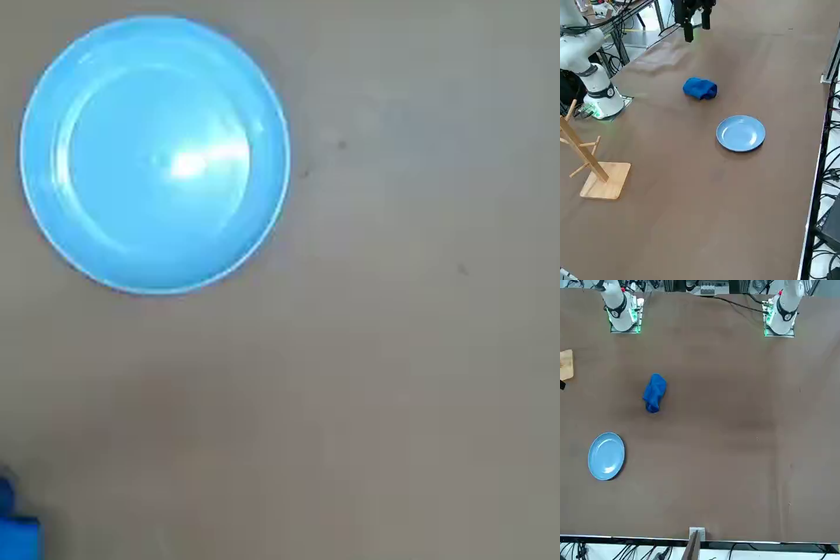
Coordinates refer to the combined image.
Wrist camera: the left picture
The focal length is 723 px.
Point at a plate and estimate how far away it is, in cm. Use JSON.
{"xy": [153, 153], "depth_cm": 54.3}
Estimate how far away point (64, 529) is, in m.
0.609
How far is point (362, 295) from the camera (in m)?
0.571
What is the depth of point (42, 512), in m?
0.605
